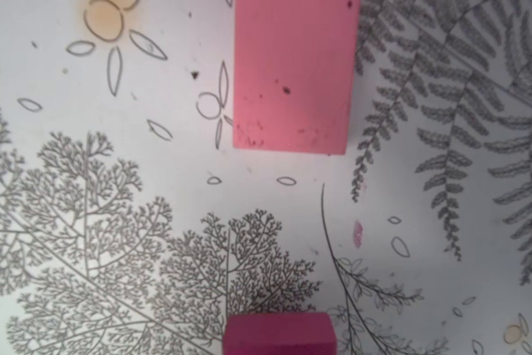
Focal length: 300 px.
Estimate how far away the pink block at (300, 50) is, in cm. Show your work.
Real size ≈ 2.8 cm
Edge pixels: (235, 48), (353, 52)
Size in pixels = √((353 - 235)² + (52 - 48)²) = 118 px
Distance = focal length × real size / size in pixels = 300 × 2.8 / 118 = 7.1 cm
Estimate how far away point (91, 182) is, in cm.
8.8
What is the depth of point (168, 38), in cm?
8.1
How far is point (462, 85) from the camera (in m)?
0.093
